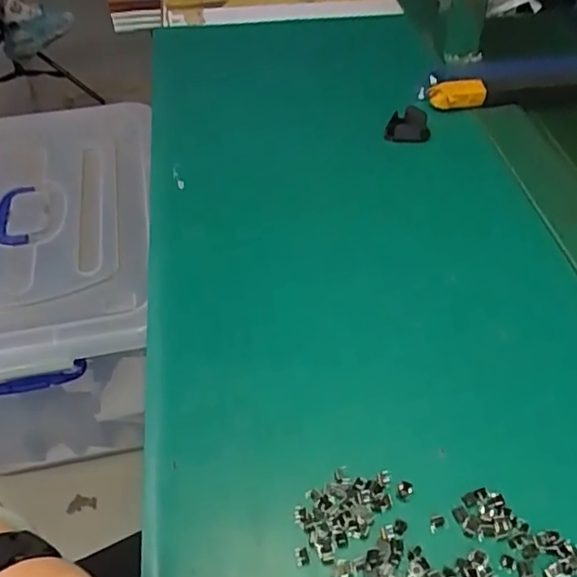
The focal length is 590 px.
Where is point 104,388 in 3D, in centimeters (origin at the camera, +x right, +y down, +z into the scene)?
(-32.6, 17.8, 104.0)

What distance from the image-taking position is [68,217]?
103.1 centimetres

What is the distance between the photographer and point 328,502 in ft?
1.003

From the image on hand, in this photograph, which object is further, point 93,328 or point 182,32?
point 93,328

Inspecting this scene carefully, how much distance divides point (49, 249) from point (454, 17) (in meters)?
0.710

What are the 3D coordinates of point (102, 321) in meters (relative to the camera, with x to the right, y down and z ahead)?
(-0.269, 0.048, 0.850)

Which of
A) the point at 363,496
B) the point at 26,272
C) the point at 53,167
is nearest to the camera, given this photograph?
the point at 363,496

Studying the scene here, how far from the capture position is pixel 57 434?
1.045m

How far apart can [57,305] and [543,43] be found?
30.94 inches

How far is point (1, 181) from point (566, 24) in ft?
3.286

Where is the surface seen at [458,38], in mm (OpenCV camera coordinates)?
(176, -259, 608)

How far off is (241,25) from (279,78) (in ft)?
0.464

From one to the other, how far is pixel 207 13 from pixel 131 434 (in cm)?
76.3

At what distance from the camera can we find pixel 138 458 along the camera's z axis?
114.9 centimetres

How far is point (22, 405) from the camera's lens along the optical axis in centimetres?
100.8

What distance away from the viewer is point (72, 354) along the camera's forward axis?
32.54 inches

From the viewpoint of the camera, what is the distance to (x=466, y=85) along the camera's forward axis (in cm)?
55.4

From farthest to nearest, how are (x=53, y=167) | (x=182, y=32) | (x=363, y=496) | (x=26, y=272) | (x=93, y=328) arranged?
(x=53, y=167) > (x=26, y=272) > (x=93, y=328) > (x=182, y=32) > (x=363, y=496)

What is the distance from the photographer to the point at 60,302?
871 millimetres

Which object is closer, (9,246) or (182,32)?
(182,32)

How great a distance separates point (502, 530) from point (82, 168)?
1.066m

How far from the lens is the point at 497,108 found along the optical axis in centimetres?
55.7

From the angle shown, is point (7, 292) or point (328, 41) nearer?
point (328, 41)
